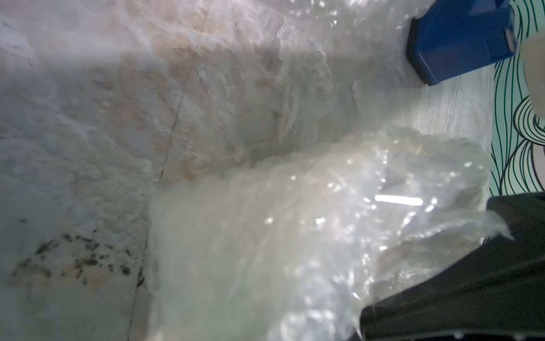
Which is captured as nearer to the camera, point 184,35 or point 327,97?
point 184,35

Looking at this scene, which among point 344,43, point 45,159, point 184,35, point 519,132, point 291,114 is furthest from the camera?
point 519,132

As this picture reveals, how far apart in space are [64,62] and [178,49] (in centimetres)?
3.8

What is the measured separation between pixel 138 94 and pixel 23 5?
36 millimetres

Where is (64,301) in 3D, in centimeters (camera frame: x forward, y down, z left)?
(7.7, 4.3, 7.4)

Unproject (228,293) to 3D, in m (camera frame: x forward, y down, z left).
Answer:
(0.067, 0.036, 0.014)

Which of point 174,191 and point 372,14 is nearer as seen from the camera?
point 174,191

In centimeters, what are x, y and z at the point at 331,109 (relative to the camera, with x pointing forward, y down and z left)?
(15.0, -4.0, -4.1)

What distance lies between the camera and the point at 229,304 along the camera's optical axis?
6.5 cm

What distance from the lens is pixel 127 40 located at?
8.3cm

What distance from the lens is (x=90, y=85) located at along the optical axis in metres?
0.08

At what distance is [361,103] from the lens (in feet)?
0.56

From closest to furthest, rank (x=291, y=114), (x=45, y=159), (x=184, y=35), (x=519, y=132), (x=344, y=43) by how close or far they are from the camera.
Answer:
1. (x=45, y=159)
2. (x=184, y=35)
3. (x=291, y=114)
4. (x=344, y=43)
5. (x=519, y=132)

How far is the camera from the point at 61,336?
7.7 centimetres

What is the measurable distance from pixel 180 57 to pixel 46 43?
41 millimetres

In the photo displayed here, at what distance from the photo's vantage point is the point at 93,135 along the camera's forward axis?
0.08m

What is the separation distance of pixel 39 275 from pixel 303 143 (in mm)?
128

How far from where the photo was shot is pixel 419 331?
82mm

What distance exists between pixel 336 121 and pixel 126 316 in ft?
0.50

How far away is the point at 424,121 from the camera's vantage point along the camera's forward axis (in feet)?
0.79

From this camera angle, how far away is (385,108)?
0.19m
